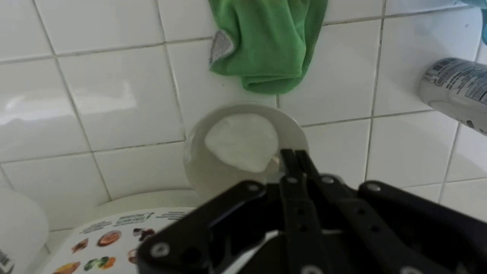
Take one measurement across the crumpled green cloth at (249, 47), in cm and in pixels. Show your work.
Actual size: about 10.5 cm
Edges: (212, 47), (314, 47)
Apparent size = 314 - 212 = 102 px
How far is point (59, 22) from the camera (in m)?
0.270
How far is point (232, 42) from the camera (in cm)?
26.6
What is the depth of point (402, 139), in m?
0.347
